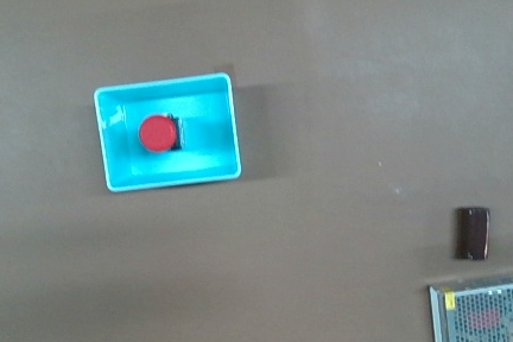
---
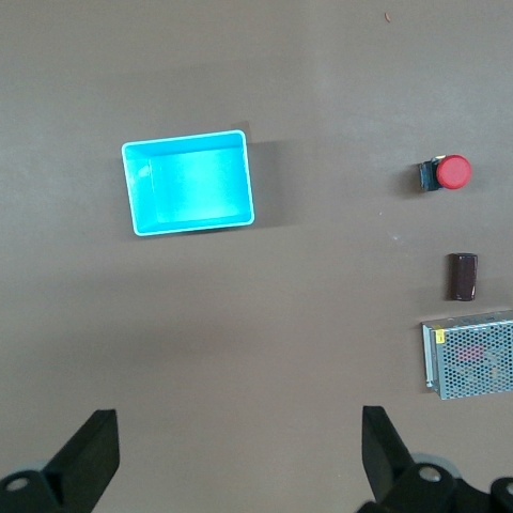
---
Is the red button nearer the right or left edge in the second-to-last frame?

Left.

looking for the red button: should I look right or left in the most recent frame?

Right.

